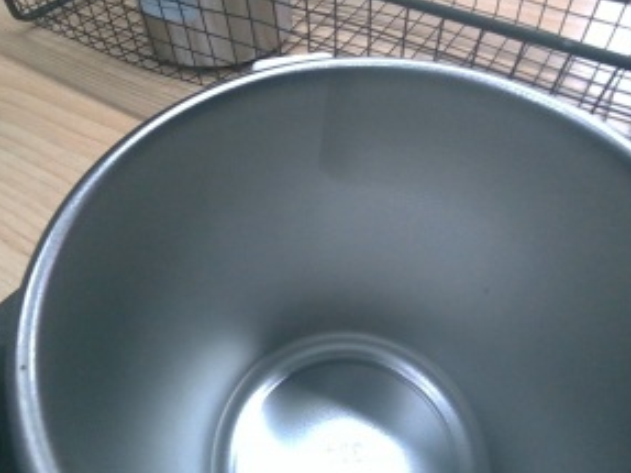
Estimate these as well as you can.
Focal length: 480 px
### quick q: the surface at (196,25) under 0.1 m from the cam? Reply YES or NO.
NO

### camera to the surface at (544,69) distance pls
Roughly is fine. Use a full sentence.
From the viewpoint of this photo, the surface at (544,69) is 0.26 m away.

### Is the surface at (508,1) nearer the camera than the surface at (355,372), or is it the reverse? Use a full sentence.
Weighing the surface at (508,1) against the surface at (355,372) for camera distance, the nearer is the surface at (355,372).

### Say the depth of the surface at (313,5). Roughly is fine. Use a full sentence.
The surface at (313,5) has a depth from the camera of 0.31 m.

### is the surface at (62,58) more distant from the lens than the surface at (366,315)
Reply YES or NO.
YES

